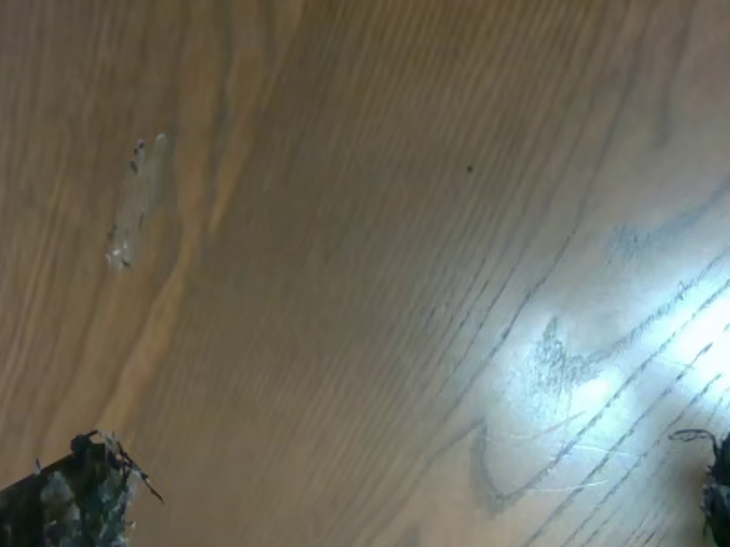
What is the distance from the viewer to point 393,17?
270 millimetres

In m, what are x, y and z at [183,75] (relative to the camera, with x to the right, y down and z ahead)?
(-0.088, -0.097, 0.294)

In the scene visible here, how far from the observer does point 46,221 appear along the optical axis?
332 millimetres

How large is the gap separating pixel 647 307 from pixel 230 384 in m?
0.235

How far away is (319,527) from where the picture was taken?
371mm

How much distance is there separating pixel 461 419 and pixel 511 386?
0.035 meters

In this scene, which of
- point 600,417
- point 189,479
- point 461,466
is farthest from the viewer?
point 189,479

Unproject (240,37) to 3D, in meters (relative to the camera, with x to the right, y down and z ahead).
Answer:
(-0.059, -0.112, 0.284)

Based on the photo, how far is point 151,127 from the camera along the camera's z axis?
0.305m

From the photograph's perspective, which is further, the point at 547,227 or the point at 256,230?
the point at 256,230

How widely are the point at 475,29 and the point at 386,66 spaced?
0.044 metres

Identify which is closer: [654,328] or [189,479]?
[654,328]

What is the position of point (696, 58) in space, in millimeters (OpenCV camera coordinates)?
(149, -96, 254)

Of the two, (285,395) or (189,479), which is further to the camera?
(189,479)

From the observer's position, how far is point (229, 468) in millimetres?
367

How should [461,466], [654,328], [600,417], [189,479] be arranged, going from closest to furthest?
[654,328] → [600,417] → [461,466] → [189,479]

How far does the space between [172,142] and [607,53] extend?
0.215m

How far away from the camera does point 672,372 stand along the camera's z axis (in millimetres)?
302

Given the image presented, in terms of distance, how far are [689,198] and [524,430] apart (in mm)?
151

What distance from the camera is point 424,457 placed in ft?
1.122

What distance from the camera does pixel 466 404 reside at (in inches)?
12.87

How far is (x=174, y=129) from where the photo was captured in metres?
0.304

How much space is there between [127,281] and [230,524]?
0.170 m
